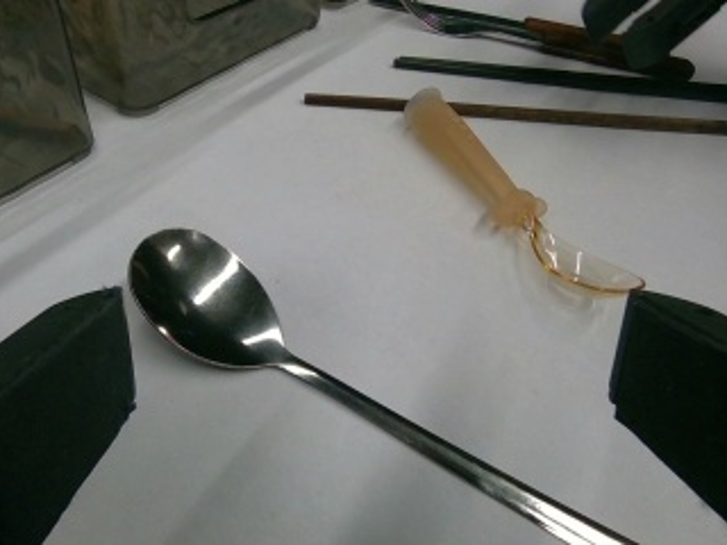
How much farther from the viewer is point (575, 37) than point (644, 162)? About 63 millimetres further away.
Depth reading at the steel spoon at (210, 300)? Roughly 142 millimetres.
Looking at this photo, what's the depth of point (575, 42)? Its depth is about 326 millimetres.
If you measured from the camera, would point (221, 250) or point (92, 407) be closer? Point (92, 407), I think.
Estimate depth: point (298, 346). Looks like 153 millimetres.
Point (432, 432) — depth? Looks like 143 millimetres.
